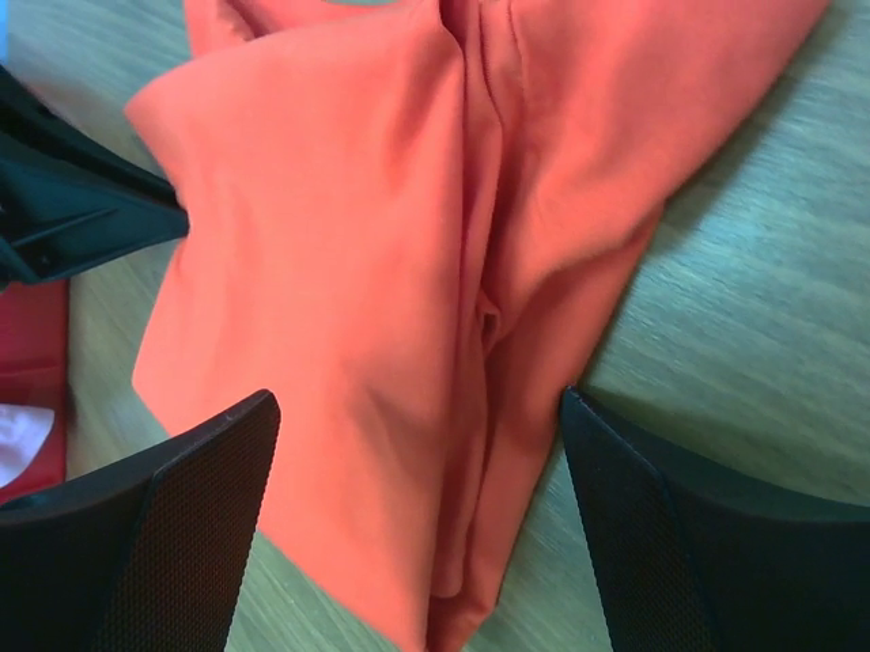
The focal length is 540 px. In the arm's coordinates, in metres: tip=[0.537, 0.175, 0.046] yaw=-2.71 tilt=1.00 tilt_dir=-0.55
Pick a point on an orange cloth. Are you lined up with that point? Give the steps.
Orange cloth: pixel (424, 186)
Going straight down, the gripper lands at: (416, 399)
Offset right in the picture ≈ 0.013 m
Offset up in the picture ≈ 0.056 m
Picture right, in the arm's axes = (cos(yaw), sin(yaw)) = (cos(-2.71), sin(-2.71)) = (-0.908, -0.418)
Picture up, in the arm's axes = (-sin(yaw), cos(yaw)) = (0.418, -0.908)
Move = offset right × picture right + offset up × picture up = 0.013 × (-0.908, -0.418) + 0.056 × (0.418, -0.908) = (0.012, -0.056) m
New position = tip + move = (0.537, 0.175) + (0.012, -0.056) = (0.549, 0.119) m
Distance to move = √(0.012² + (-0.056)²) = 0.057 m
Lined up (within 0.02 m)? 0.057 ≥ 0.02, so no
